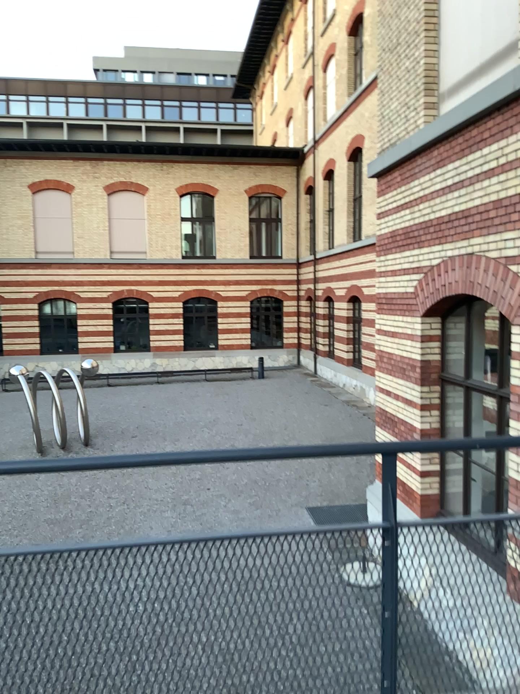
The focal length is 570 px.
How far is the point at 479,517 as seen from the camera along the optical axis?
5.02 feet

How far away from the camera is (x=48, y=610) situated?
139cm

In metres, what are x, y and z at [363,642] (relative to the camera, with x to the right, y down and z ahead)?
(0.28, 0.80, 1.52)

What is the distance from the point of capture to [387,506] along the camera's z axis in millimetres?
1492

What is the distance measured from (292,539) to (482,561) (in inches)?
20.7

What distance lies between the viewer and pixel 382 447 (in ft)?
4.81

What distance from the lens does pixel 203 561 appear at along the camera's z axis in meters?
1.44

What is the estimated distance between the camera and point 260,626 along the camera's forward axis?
4.82 feet

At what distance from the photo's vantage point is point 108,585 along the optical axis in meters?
1.40

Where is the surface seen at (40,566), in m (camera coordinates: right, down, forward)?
(-0.53, 0.55, 1.38)

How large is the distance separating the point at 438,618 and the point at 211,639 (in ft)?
2.00

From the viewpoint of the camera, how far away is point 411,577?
1.52 metres

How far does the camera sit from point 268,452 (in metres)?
1.33

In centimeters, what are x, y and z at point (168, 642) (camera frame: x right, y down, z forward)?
(-23, 76, 144)
